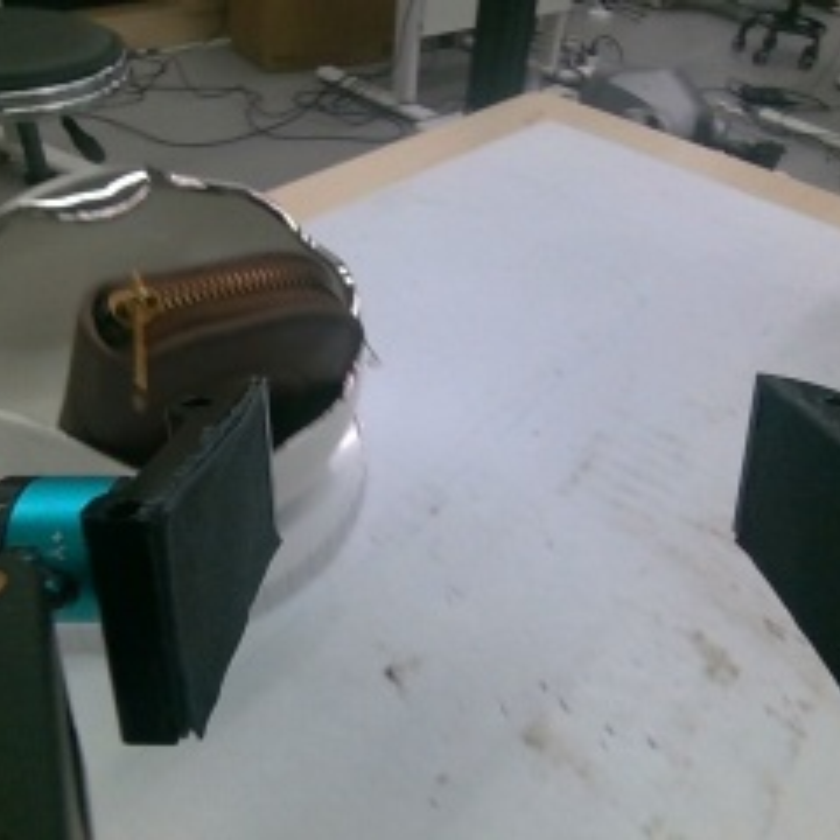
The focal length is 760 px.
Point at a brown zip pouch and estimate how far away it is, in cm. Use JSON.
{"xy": [190, 330], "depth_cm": 18.7}
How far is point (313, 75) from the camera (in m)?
2.584
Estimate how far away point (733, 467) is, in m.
0.357
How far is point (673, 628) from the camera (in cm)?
28.4
